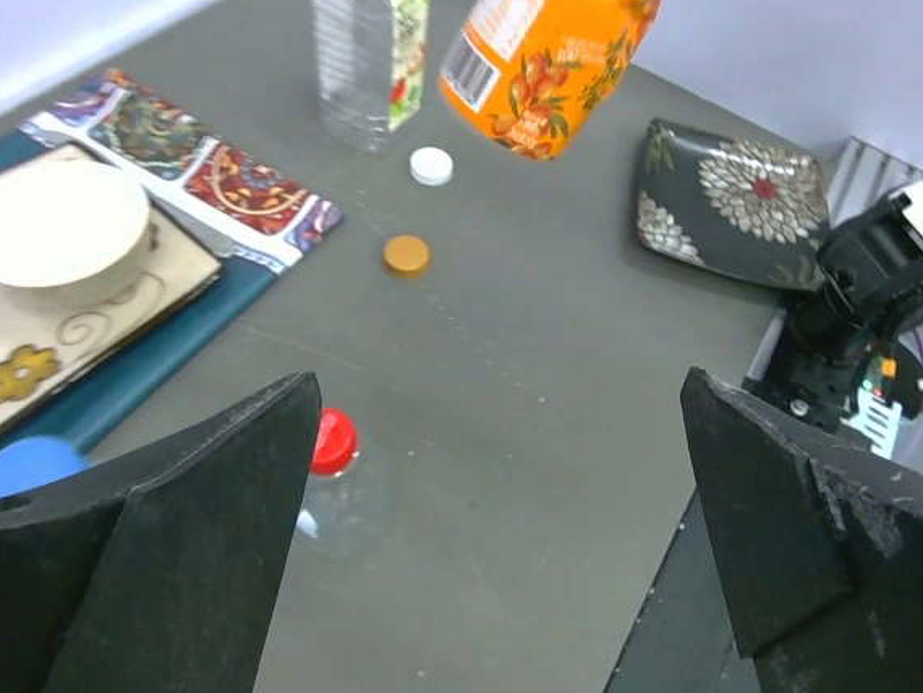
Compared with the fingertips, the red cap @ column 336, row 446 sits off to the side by 3.0 inches to the left.
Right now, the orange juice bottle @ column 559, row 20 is 5.6 inches from the gripper tips.
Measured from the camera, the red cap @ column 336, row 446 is 11.7 inches away.
